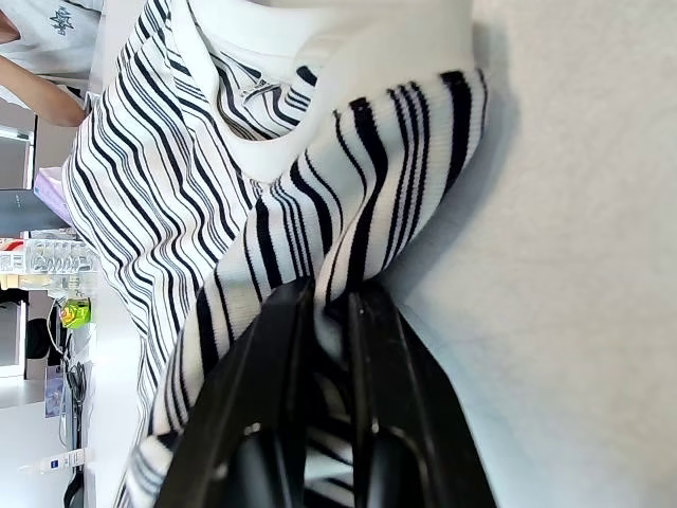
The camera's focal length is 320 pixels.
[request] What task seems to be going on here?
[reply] Handling or folding a garment
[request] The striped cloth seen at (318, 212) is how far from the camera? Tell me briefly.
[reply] Depth: 88 mm.
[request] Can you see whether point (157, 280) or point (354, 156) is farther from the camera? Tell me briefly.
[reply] Looks like point (157, 280).
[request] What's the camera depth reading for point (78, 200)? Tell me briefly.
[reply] About 232 mm.
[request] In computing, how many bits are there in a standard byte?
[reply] Eight bits
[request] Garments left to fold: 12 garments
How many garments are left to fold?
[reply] There are 12 garments left to fold.
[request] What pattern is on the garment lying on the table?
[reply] Black and white stripes
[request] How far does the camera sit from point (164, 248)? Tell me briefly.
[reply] Somewhere near 180 mm.
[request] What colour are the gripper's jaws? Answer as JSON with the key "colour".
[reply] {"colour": "black"}
